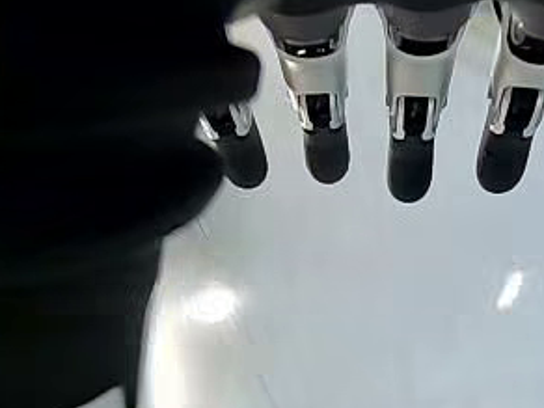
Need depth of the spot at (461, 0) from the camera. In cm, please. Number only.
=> 7.6
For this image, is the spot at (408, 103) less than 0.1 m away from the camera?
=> no
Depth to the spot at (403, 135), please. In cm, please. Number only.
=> 19.5
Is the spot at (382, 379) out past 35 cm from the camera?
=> yes
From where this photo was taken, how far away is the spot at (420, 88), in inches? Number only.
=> 6.6
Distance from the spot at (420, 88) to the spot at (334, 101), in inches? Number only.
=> 1.1
